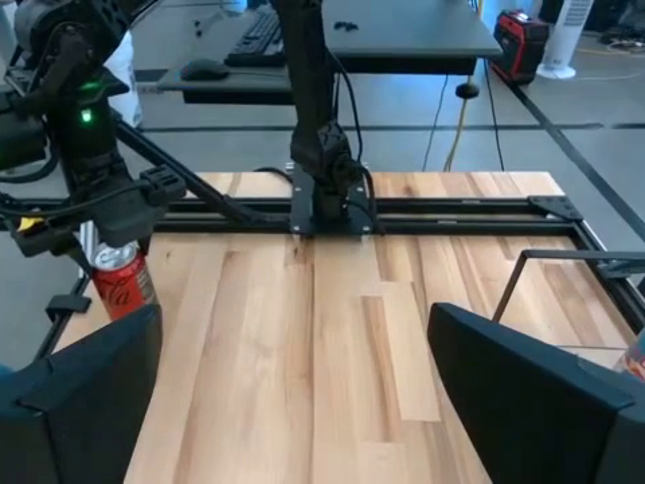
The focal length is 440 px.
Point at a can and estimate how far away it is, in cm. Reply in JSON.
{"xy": [121, 274], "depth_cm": 49.9}
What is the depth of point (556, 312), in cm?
55.3
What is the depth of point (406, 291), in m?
0.597
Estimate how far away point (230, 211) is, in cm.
69.3
